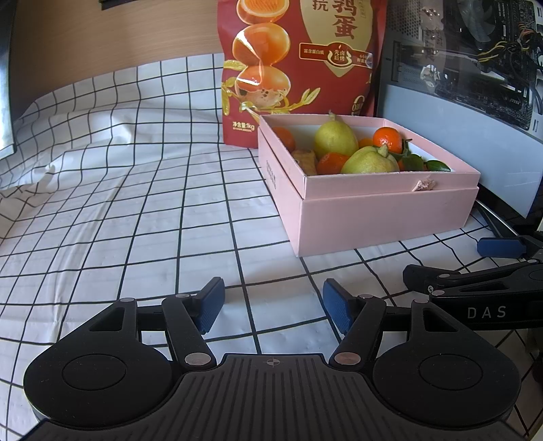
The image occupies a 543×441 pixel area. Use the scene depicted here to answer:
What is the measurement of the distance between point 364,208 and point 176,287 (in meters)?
0.146

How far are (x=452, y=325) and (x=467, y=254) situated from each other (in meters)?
0.177

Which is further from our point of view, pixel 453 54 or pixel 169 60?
pixel 169 60

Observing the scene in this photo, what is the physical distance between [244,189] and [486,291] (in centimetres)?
24.7

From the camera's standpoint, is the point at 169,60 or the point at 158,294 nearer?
the point at 158,294

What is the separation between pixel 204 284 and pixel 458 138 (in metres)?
0.331

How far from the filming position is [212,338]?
0.448 feet

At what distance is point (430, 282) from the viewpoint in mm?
137

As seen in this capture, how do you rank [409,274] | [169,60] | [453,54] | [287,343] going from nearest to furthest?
[287,343] → [409,274] → [453,54] → [169,60]

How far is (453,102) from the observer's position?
9.39 inches

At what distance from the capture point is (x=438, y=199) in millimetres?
188

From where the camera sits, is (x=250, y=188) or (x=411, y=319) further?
(x=250, y=188)

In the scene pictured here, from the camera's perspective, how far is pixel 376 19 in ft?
0.914

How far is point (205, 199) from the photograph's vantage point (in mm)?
264

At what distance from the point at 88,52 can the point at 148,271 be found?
44.2 cm

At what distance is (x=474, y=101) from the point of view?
0.248 metres

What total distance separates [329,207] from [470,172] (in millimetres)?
158

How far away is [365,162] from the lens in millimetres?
192

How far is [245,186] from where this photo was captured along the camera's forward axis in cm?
28.7

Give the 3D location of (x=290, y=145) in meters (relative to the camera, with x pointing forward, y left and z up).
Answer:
(0.305, -0.023, 0.097)

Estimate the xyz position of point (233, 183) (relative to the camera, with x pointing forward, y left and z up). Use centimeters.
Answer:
(29.4, 4.5, 4.8)

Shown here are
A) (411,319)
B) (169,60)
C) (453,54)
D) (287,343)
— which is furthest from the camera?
(169,60)

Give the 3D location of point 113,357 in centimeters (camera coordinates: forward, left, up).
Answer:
(5.4, 4.4, -3.7)
